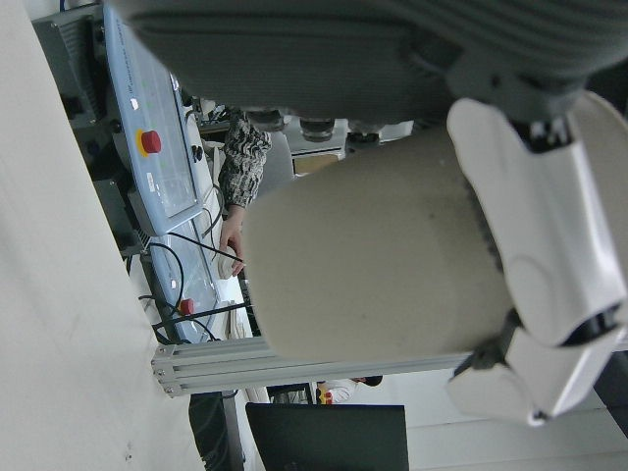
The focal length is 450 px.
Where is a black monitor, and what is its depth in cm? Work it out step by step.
Pixel: (299, 437)
Endpoints: (254, 437), (405, 437)
Size in the image = 405 - 254 = 151 px
True size ~ 31.6 cm
Distance from the camera = focal length * true size / size in the image = 450 * 31.6 / 151 = 94.2 cm
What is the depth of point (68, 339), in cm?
41.9
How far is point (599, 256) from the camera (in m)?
0.075
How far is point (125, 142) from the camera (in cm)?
56.2
